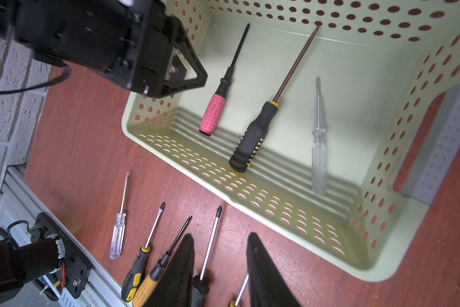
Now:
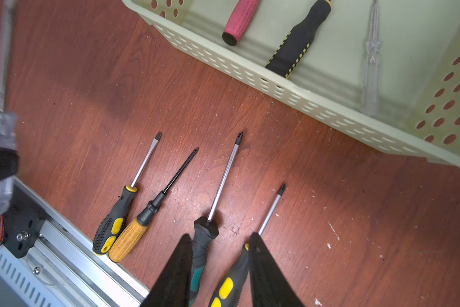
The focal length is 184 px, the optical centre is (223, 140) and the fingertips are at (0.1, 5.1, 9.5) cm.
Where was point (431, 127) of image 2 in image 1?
[362, 215]
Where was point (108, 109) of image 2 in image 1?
[127, 183]
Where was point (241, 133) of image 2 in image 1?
[220, 207]
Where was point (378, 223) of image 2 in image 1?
[341, 291]
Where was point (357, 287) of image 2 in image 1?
out of view
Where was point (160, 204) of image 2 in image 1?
[166, 263]
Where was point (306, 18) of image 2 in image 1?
[258, 117]
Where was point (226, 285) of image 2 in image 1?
out of view
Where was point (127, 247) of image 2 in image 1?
[144, 298]
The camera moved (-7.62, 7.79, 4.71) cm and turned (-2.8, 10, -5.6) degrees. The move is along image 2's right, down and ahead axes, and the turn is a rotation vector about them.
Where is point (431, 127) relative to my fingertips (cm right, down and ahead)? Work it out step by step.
Same point in image 1: (362, 215)
Lens distortion: small
Without the rotation = (362, 215) rotated by (2.8, -10, 5.6) degrees = (309, 208)
Shift in x = 309 - 431 = -122 px
Pixels from centre = 309 - 223 = 86 px
Depth = (focal length * move right - pixels from centre * move ahead) / shift = (184 * (-7.62) - 86 * 4.71) / (-122) = (-1402.08 - 405.06) / (-122) = -1807.14 / (-122) = 14.8 cm
Right of the camera = (x - centre x) * depth / focal length = (431 - 223) * 14.8 / 184 = 16.7 cm
Down from the camera = (y - centre y) * depth / focal length = (127 - 140) * 14.8 / 184 = -1.0 cm
From the fingertips = (right, down, depth) - fingertips = (16.7, -1.0, 14.8) - (0.1, 5.1, 9.5) = (16.6, -6.1, 5.3) cm
If I closed now, would that point be between the fingertips? no
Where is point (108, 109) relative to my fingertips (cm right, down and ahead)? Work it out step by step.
Same point in image 1: (127, 183)
Lens distortion: small, but non-square pixels can throw off triangulation
Estimated depth ~ 25.4 cm
Right of the camera ~ -15.9 cm
Down from the camera ~ -4.0 cm
From the fingertips = (right, down, depth) - fingertips = (-15.9, -4.0, 25.4) - (0.1, 5.1, 9.5) = (-16.0, -9.1, 15.9) cm
If I closed now, would that point be between the fingertips? no
